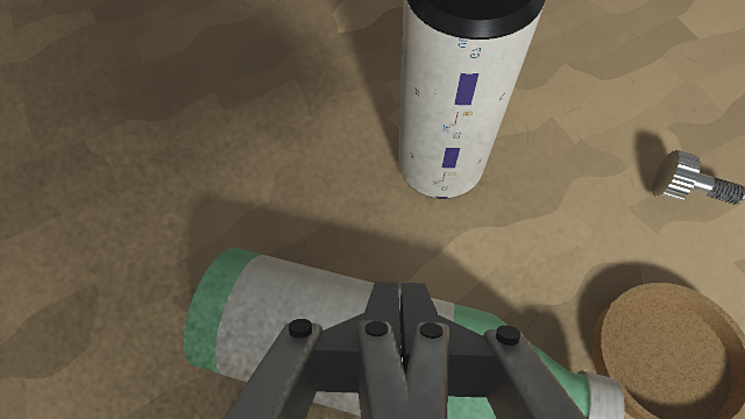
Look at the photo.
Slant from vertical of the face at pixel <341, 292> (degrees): 56
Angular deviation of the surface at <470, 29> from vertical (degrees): 45
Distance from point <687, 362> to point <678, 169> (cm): 10
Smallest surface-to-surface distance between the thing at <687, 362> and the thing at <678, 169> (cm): 5
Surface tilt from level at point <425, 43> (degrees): 90
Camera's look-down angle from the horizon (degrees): 65
